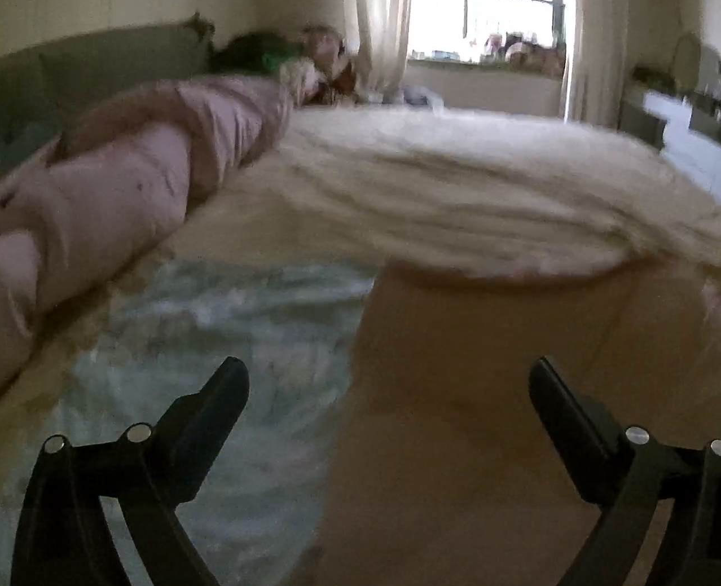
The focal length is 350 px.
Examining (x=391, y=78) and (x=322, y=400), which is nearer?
(x=322, y=400)

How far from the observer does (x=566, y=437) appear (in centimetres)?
7.8

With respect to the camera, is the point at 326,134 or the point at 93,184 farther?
the point at 326,134

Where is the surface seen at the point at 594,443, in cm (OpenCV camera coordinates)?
(5.5, 3.8, 6.4)

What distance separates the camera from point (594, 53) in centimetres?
161.7

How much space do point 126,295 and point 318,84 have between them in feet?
5.355

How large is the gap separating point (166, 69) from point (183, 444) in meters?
1.714

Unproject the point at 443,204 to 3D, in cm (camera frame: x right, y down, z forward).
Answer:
(15.4, -16.5, 62.0)

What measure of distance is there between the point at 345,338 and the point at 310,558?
240 millimetres

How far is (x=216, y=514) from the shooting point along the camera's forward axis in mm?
232

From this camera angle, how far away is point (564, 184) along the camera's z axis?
2.195 ft

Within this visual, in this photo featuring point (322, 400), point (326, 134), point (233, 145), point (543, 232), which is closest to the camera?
point (322, 400)

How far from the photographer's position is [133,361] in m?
0.366

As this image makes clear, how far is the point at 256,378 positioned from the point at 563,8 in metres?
3.553

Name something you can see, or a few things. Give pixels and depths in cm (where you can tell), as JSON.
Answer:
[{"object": "rolled pink duvet", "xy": [77, 224]}, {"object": "jacket", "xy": [528, 415]}, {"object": "blanket", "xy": [229, 336], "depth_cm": 39.5}]

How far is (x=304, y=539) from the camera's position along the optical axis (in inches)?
8.44

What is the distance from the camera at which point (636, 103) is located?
5.411 feet

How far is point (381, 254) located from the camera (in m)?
0.499
